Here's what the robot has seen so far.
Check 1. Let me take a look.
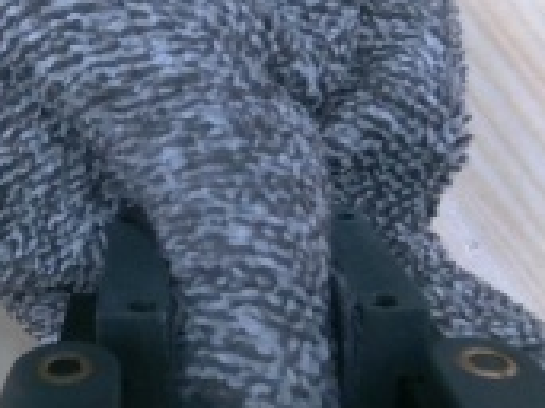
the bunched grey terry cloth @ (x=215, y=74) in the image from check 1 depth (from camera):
0.085 meters
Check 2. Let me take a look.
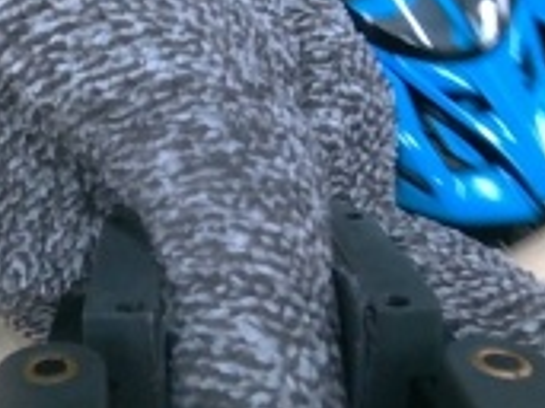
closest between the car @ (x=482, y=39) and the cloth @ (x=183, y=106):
the cloth
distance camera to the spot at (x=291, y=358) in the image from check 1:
0.077 meters
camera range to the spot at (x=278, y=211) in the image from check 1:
0.083 meters
